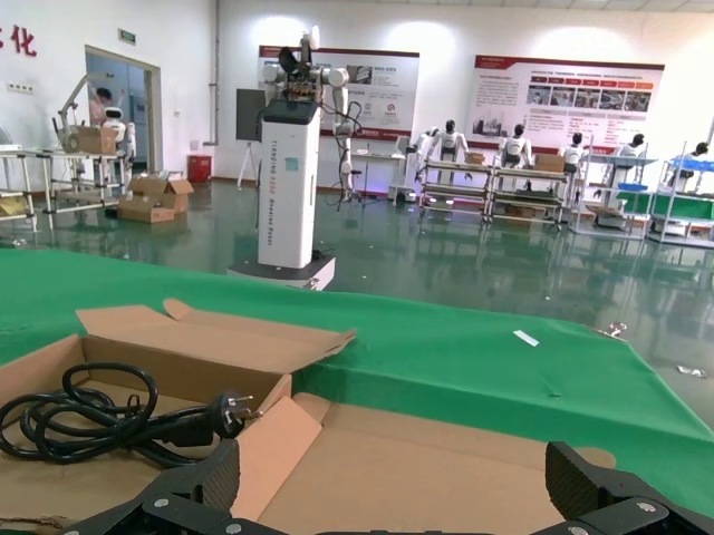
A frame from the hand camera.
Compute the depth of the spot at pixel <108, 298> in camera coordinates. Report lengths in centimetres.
72 cm
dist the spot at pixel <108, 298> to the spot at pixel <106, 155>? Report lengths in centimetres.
476 cm
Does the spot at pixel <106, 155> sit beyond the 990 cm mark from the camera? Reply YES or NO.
NO
